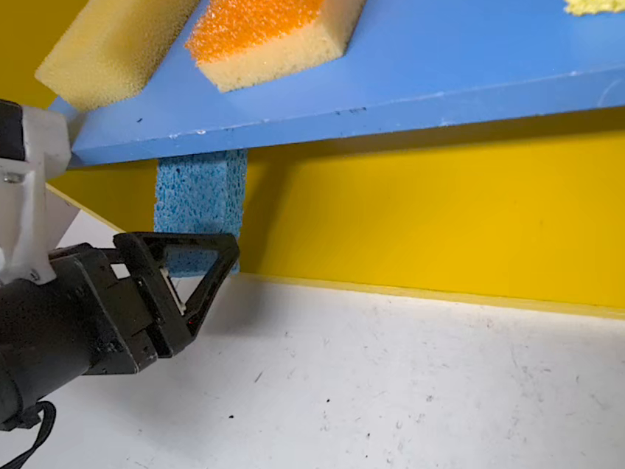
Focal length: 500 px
* **range to pixel column 130, row 337 (metres):** 0.302
* **shallower of pixel column 225, row 403 and pixel column 378, row 358:** pixel column 378, row 358
* **depth at pixel column 309, row 29 (metres):** 0.194
* **Euclidean distance pixel column 144, row 123 to pixel column 309, row 29 (metres):** 0.123
